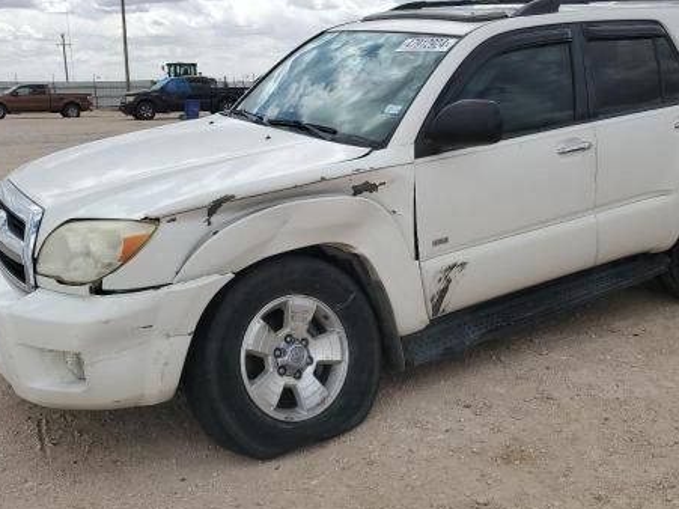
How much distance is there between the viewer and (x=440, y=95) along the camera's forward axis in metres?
3.69

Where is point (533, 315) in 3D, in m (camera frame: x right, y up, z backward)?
(0.97, -0.30, -4.11)

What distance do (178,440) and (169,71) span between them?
45.9m

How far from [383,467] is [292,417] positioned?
0.41 metres

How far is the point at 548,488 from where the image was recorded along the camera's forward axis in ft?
10.1

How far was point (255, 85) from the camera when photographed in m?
4.98

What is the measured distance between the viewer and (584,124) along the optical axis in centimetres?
415

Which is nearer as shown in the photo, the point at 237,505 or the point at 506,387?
the point at 237,505

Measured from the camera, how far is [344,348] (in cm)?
349

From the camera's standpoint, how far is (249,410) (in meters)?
3.27

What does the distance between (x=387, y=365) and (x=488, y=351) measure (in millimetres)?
620

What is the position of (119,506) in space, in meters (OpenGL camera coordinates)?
(-0.81, -0.93, -3.16)

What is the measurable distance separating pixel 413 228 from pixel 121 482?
1.56m

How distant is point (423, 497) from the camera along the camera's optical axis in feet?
10.1

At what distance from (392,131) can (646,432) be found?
1.67 metres

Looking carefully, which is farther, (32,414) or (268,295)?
(32,414)

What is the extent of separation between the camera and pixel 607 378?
4013 millimetres

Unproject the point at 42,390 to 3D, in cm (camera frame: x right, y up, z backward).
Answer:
(-109, -50, -316)

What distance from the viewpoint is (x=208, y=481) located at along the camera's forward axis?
329cm

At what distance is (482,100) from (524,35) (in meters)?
0.58
